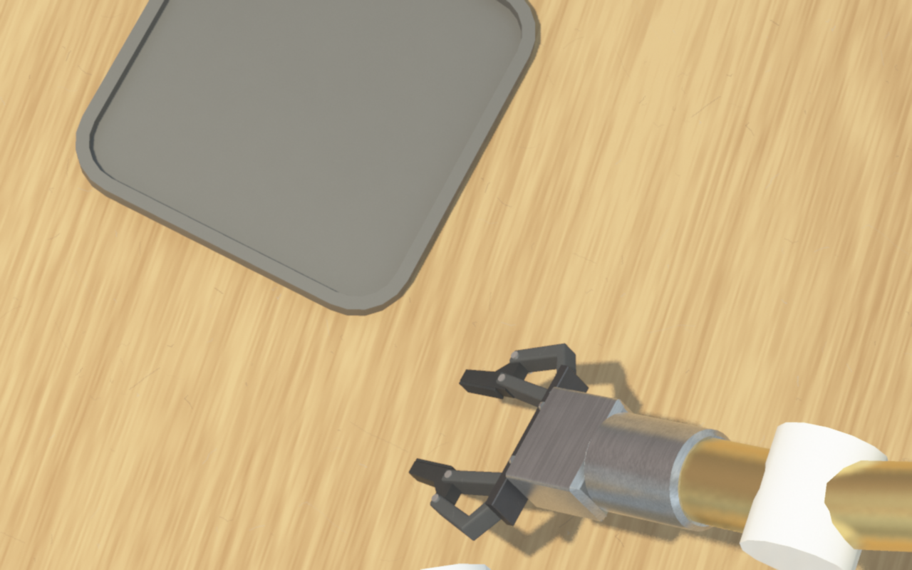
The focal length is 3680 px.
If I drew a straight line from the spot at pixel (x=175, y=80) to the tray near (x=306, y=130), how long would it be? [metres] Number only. 0.08
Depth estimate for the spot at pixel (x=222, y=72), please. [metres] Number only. 2.14
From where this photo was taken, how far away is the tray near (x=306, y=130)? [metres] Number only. 2.14
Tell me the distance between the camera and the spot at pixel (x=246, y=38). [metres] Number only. 2.15
